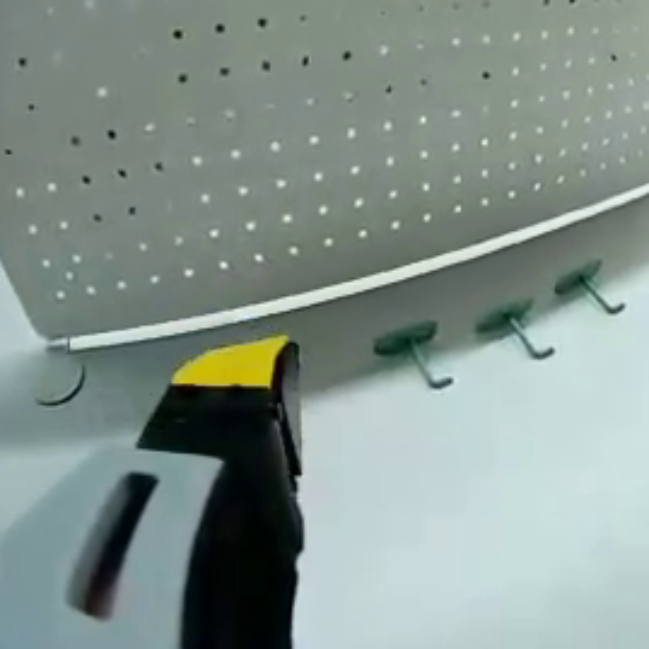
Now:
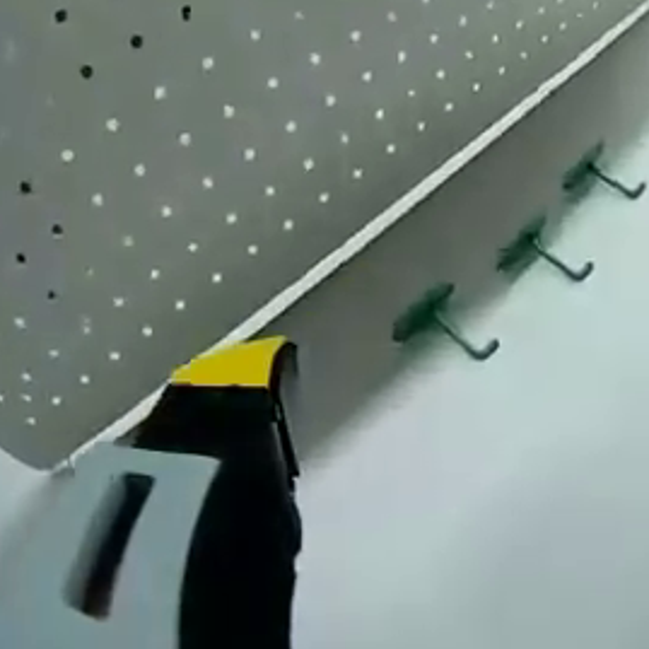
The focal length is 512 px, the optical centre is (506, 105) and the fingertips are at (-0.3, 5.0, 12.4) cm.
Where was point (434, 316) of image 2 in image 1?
[411, 346]
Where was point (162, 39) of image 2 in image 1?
[280, 72]
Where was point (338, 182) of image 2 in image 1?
[378, 226]
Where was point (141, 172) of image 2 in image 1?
[235, 155]
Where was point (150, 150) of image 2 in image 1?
[247, 143]
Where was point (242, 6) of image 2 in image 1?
[344, 70]
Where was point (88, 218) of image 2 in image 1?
[183, 169]
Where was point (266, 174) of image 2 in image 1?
[324, 197]
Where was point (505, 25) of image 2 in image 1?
[550, 150]
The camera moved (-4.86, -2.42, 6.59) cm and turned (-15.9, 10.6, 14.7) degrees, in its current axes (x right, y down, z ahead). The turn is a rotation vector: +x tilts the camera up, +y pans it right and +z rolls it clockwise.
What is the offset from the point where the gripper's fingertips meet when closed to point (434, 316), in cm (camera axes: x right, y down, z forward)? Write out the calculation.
In image 1: (411, 346)
Lens distortion: too large to triangulate
Depth by eye ≈ 25.8 cm
Right of the camera ≈ -3.9 cm
Down from the camera ≈ 11.4 cm
From the fingertips = (right, down, depth) − fingertips = (-3.9, 11.4, 25.8) − (-0.3, 5.0, 12.4) = (-3.6, 6.4, 13.4) cm
Would closing now pinch that exact spot? no
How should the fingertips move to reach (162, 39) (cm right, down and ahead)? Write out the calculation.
In image 1: (280, 72)
Lens distortion: too large to triangulate
Depth by eye ≈ 17.8 cm
Right of the camera ≈ -14.4 cm
Down from the camera ≈ -2.7 cm
From the fingertips = (right, down, depth) − fingertips = (-14.4, -2.7, 17.8) − (-0.3, 5.0, 12.4) = (-14.1, -7.7, 5.4) cm
Would closing now pinch that exact spot? no
